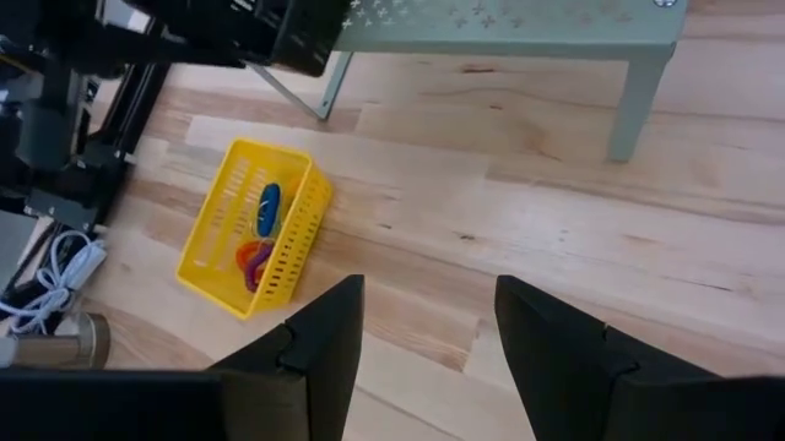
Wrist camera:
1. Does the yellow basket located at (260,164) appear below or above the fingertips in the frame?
above
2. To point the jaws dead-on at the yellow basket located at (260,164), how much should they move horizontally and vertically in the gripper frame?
left 15.2 cm, down 3.5 cm
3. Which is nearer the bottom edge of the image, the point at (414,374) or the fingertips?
the point at (414,374)
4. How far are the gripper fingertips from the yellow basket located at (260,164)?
approx 35.7 cm
